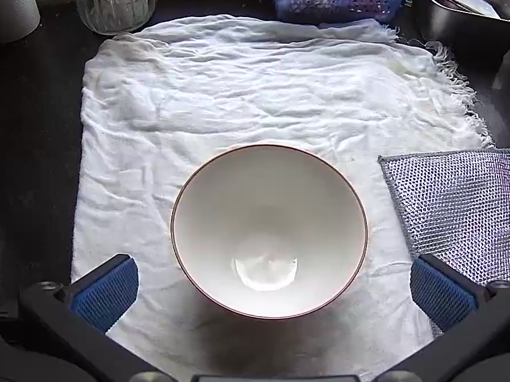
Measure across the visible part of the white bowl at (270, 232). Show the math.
Physical size ≈ 11.7 cm
Edge pixels: (170, 231), (368, 231)
Size in pixels = 368 - 170 = 198 px
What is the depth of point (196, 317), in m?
0.266
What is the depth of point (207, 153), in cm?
34.9
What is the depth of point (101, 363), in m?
0.063
